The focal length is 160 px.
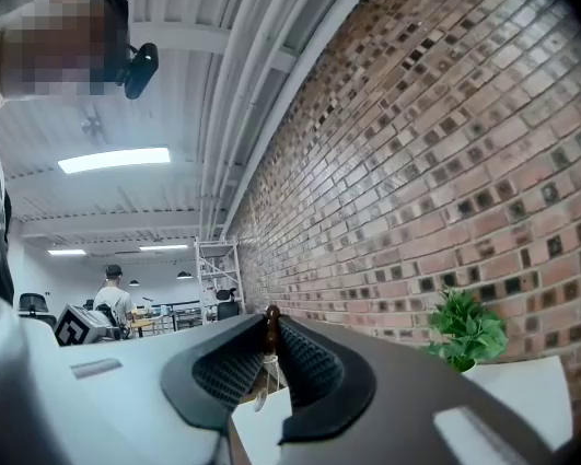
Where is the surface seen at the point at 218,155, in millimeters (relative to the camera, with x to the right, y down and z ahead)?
(-854, -935, 1785)

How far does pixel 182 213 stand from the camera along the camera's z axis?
308.5cm

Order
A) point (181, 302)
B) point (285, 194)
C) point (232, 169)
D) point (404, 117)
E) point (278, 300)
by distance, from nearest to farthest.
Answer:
1. point (404, 117)
2. point (285, 194)
3. point (278, 300)
4. point (232, 169)
5. point (181, 302)

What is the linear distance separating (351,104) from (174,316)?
570.8 centimetres

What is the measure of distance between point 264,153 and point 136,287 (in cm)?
476.6

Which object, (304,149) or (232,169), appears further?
(232,169)

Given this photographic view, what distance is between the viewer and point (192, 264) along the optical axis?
4.052m

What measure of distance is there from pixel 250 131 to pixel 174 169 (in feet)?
4.062

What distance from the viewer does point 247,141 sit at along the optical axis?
196.1cm

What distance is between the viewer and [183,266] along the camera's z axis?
395.0 cm

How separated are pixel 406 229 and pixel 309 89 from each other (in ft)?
3.336

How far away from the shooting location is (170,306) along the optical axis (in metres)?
3.614

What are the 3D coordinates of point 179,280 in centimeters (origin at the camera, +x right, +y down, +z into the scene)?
(-299.5, 131.8, 383.2)

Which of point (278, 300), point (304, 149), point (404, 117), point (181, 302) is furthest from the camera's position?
point (181, 302)

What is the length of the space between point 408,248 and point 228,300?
191.4 centimetres

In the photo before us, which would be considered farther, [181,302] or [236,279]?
[181,302]

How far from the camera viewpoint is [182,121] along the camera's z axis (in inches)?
56.28

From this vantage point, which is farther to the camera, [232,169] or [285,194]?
[232,169]

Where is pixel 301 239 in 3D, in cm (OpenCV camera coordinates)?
(7.1, 4.2, 106.1)

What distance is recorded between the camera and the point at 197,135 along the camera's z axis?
1.665 meters

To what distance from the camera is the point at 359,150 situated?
660mm

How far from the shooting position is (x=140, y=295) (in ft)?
10.571

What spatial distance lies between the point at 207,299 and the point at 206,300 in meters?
0.022
